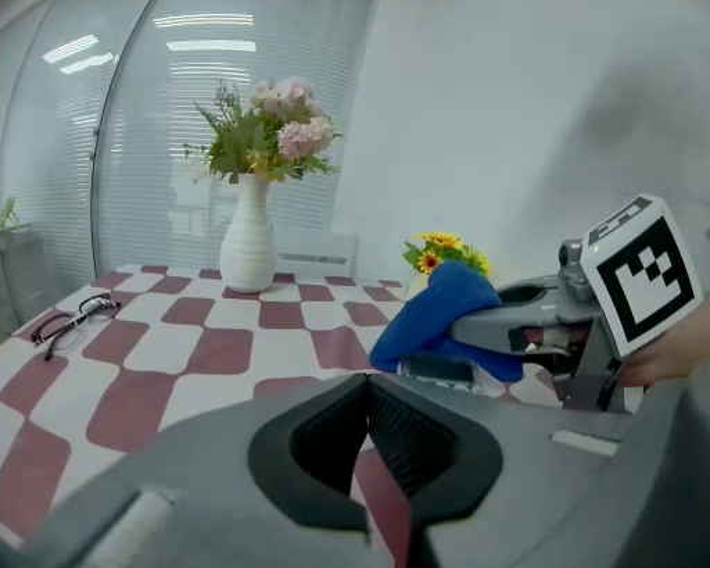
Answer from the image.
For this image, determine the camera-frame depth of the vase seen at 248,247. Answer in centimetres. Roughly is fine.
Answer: 32 centimetres
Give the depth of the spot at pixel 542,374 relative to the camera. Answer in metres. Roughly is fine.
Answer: 0.24 metres
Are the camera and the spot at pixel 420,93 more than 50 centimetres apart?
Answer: Yep
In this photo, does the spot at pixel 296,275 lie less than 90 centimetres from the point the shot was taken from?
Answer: Yep
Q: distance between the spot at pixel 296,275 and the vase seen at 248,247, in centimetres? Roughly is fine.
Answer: 16 centimetres
